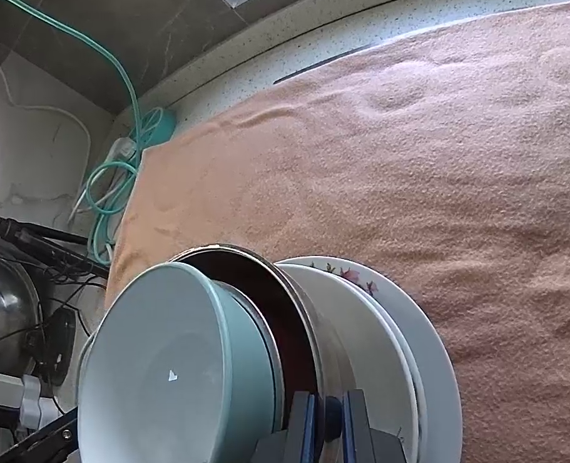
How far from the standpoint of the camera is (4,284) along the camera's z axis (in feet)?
2.001

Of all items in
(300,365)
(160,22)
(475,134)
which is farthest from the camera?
(160,22)

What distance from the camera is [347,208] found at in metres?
0.263

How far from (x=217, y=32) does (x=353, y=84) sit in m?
0.314

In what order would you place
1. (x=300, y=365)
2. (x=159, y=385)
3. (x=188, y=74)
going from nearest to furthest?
(x=300, y=365)
(x=159, y=385)
(x=188, y=74)

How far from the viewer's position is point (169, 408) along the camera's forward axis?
15.4 centimetres

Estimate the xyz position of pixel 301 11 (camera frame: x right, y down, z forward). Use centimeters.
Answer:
(1.3, -30.5, 47.1)

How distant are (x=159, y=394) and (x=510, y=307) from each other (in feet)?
0.588

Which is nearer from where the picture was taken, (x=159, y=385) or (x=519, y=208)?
(x=159, y=385)

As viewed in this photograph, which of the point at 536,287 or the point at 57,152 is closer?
the point at 536,287

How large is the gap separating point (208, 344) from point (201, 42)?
1.773ft

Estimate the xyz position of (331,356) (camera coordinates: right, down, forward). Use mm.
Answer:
(17, 45, 134)

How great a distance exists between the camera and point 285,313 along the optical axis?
14.3cm

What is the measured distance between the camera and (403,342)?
0.160 metres

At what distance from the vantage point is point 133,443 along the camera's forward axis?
15.1 cm

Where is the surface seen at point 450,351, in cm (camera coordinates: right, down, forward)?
(8.7, 6.2, 18.3)

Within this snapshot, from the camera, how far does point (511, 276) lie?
0.178 metres

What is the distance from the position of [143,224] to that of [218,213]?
0.433ft

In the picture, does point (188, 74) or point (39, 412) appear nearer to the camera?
point (39, 412)

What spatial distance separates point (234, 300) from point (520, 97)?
0.760ft

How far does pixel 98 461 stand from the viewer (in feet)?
0.459

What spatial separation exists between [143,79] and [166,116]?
11.1 centimetres

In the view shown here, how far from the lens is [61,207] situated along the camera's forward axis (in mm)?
603
